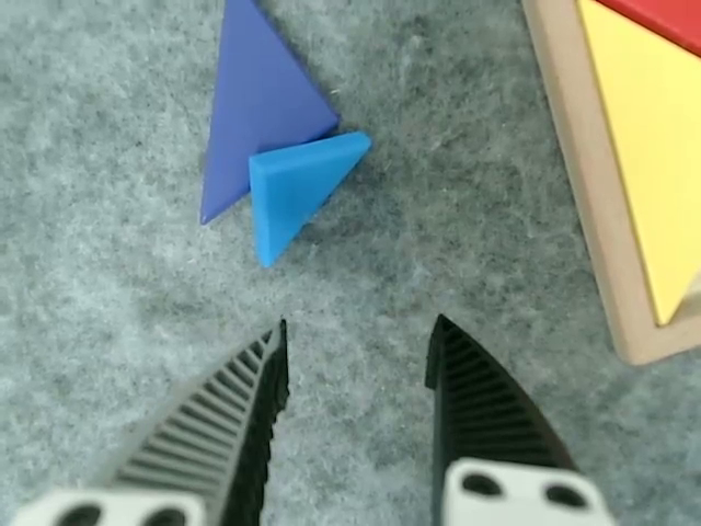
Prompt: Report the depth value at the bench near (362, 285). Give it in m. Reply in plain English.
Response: The bench near (362, 285) sits about 0.155m away.

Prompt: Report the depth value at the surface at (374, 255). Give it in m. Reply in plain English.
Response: The surface at (374, 255) sits about 0.153m away.

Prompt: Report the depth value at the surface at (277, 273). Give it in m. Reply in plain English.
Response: The surface at (277, 273) sits about 0.154m away.

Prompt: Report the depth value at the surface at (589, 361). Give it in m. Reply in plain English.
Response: The surface at (589, 361) sits about 0.159m away.

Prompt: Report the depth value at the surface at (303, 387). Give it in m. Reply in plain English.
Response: The surface at (303, 387) sits about 0.161m away.

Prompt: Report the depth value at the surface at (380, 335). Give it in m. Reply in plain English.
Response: The surface at (380, 335) sits about 0.158m away.

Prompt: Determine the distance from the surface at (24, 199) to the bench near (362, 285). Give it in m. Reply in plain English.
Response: approx 0.105m

